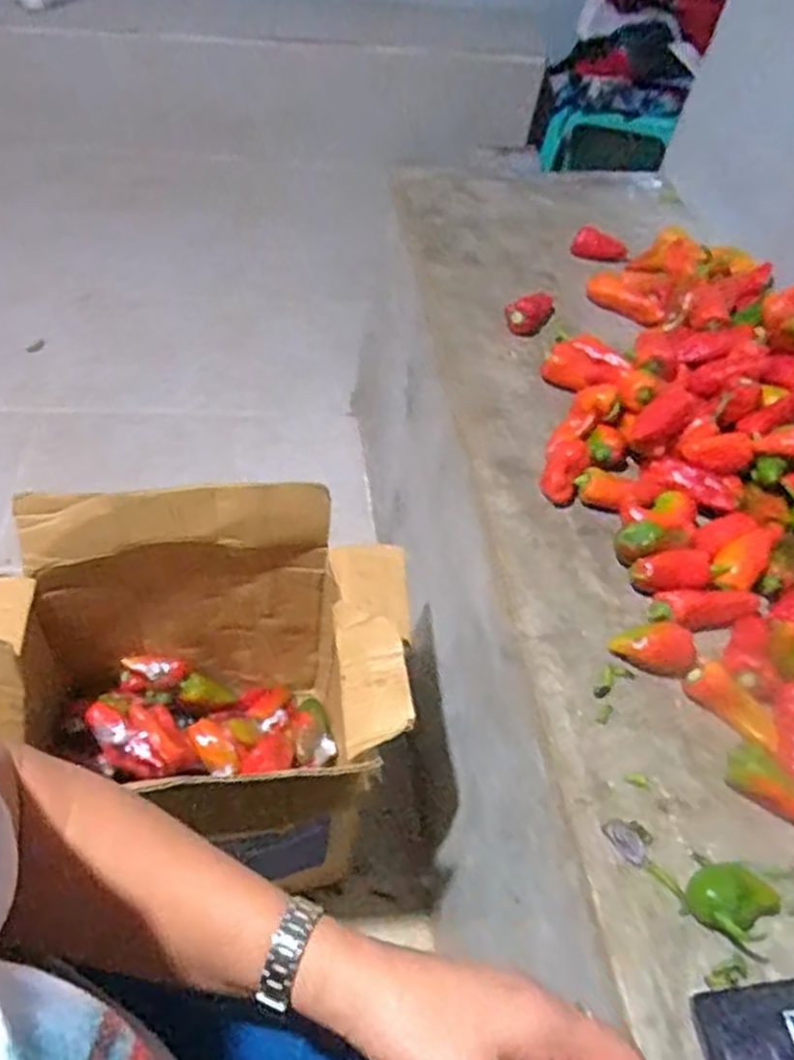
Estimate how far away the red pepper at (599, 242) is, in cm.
102.7
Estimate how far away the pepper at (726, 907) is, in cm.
48.9
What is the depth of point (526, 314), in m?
0.892
